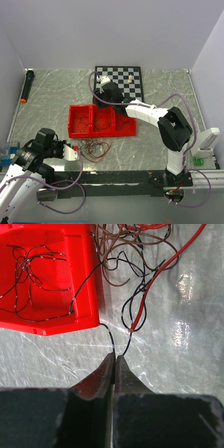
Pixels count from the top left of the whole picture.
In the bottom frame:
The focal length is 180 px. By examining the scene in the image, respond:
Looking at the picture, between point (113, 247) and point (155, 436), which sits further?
point (113, 247)

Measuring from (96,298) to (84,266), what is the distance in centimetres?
3.9

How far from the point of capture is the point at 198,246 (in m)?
0.170

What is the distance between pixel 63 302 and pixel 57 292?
1.9 centimetres

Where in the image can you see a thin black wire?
(112, 340)

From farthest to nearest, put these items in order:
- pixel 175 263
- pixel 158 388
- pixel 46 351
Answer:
pixel 46 351
pixel 158 388
pixel 175 263

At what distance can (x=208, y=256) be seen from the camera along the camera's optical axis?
16.8 cm

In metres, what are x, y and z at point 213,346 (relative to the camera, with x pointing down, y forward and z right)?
(0.011, 0.191, 0.110)

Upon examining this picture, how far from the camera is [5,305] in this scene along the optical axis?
0.301 m

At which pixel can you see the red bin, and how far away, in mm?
[45,325], 224 mm

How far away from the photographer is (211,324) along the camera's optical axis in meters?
0.185

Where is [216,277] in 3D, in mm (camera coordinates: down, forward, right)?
(-57, 170, 101)

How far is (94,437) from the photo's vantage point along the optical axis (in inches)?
2.45

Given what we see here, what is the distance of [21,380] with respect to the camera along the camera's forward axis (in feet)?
1.533

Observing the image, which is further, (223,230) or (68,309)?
(68,309)

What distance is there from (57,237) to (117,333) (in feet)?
0.464

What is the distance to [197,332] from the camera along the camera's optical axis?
0.196 metres

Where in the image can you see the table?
[218,280]

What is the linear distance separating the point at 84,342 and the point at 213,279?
0.664 feet

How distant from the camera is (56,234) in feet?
0.695
